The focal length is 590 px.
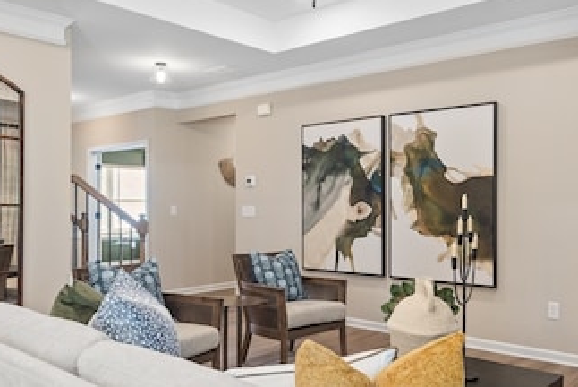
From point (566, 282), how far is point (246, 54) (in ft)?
10.6

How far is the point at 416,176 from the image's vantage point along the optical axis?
4.84m

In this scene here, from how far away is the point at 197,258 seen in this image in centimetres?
759

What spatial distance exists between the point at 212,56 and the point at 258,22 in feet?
1.90

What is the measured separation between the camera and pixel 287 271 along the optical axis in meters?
4.27

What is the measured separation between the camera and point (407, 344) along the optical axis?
2196 mm

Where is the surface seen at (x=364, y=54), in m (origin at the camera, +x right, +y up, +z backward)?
(0.67, 1.22, -5.20)

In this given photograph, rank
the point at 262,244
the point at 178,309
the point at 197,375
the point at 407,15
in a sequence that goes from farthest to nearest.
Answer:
the point at 262,244 > the point at 407,15 > the point at 178,309 > the point at 197,375

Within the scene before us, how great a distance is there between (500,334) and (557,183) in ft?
3.98

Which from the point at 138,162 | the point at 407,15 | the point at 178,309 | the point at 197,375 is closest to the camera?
the point at 197,375

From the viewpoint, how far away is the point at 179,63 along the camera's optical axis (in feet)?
18.9

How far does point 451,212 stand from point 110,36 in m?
3.08

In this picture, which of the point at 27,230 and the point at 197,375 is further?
the point at 27,230

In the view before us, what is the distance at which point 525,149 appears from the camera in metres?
4.29

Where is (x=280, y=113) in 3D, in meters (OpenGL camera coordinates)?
(-0.08, 0.81, -6.03)

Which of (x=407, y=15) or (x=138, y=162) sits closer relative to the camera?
(x=407, y=15)

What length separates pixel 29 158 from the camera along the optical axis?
423cm

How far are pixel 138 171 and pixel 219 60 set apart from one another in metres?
4.14

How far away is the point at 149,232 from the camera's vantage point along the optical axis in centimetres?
724

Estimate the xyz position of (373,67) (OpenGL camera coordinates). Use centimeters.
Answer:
(75, 111, -520)

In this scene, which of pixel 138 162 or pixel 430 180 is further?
pixel 138 162

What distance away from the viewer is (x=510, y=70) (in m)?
4.37

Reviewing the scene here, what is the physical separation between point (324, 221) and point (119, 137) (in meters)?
3.52
